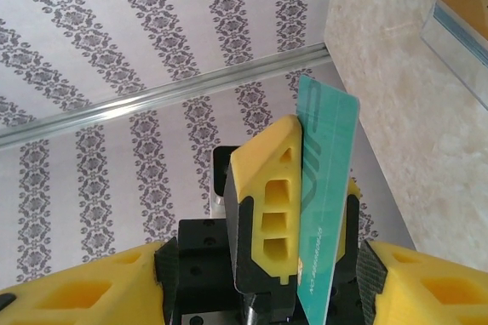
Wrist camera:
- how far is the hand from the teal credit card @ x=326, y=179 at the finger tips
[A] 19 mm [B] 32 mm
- B
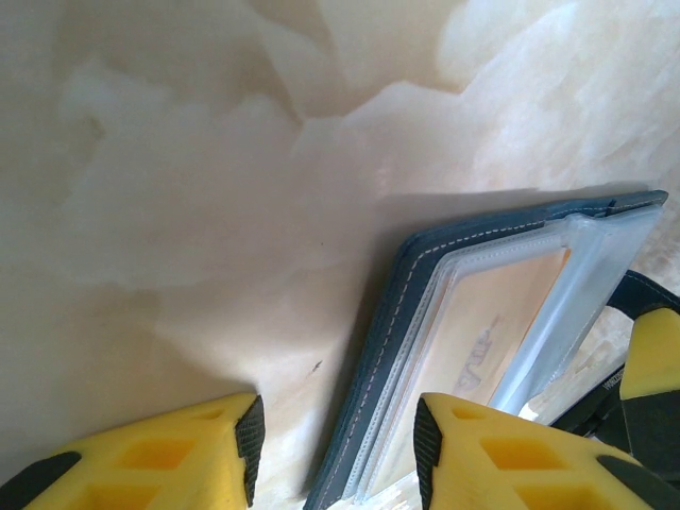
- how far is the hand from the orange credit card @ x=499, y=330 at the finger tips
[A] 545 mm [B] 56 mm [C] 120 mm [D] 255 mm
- B
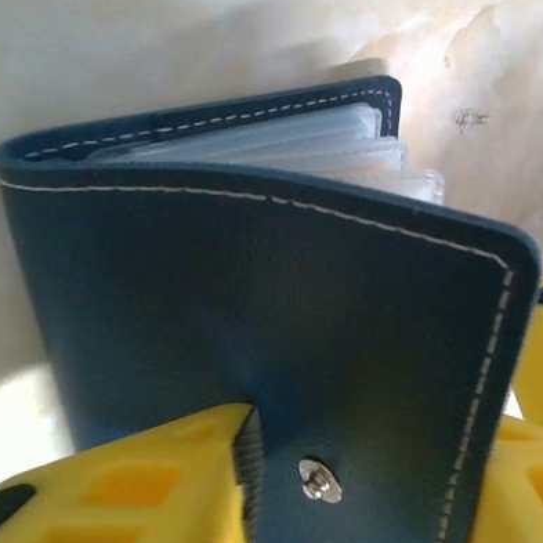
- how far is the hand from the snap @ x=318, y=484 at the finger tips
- 15 mm
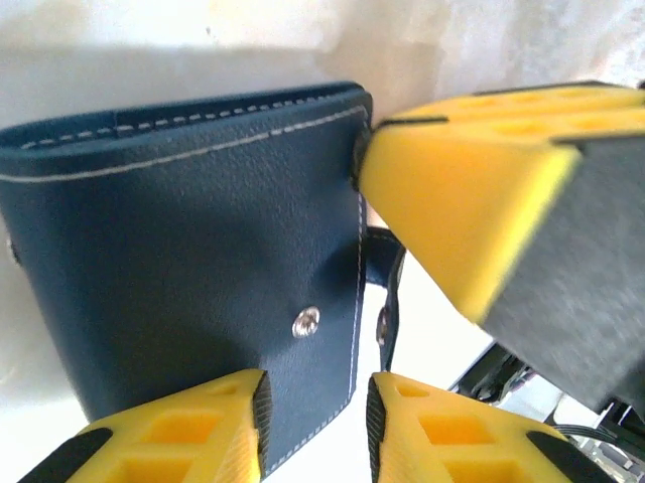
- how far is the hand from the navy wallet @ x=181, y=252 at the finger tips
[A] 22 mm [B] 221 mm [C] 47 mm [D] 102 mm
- C
